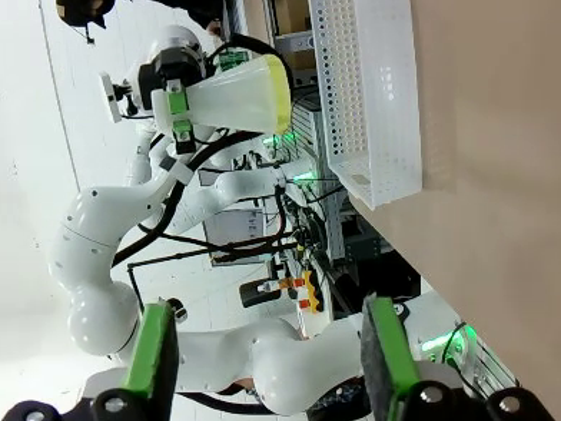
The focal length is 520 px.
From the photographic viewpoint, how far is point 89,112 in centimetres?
390.8

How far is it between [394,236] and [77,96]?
363.3 centimetres

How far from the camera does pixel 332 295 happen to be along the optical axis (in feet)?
6.89

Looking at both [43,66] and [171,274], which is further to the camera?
[171,274]

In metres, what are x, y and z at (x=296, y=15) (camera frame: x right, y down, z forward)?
(0.123, -1.331, 3.359)

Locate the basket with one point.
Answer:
(369,95)

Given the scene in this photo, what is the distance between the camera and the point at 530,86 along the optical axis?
397 millimetres

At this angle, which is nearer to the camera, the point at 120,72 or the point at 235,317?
the point at 120,72

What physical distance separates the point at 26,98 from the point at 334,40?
144.98 inches

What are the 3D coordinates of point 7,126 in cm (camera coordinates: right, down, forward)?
(-220.8, -66.7, 375.1)

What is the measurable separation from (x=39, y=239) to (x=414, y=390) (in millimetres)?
4598

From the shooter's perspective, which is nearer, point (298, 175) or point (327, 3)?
point (327, 3)

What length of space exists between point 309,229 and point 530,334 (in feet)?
6.05

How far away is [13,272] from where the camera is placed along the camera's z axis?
13.835 ft

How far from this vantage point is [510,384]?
77.8cm

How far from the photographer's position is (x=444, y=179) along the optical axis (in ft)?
1.96

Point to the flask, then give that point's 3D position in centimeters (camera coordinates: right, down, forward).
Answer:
(239, 95), at (-5.1, -14.7, 64.6)

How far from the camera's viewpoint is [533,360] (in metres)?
0.46

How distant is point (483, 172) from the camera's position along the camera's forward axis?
509 mm
